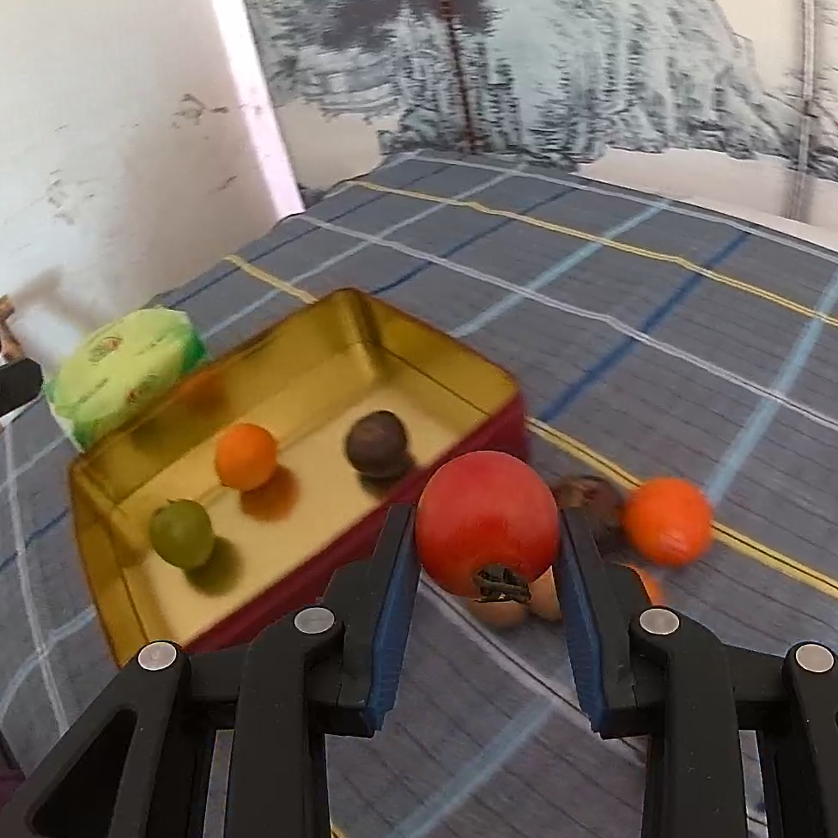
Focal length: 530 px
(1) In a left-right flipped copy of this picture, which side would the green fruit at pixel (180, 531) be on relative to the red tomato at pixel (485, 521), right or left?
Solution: Right.
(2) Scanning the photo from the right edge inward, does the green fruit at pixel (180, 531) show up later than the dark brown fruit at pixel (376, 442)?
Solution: Yes.
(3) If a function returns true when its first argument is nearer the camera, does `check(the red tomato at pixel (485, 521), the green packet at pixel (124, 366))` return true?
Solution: Yes.
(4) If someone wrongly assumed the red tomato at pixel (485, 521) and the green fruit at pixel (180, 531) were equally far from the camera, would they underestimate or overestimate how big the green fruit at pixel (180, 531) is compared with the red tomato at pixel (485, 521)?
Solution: Underestimate.
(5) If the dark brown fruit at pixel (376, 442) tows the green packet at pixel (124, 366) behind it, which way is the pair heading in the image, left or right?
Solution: Right.
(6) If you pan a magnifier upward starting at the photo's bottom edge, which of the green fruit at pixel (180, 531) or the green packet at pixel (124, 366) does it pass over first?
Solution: The green fruit.
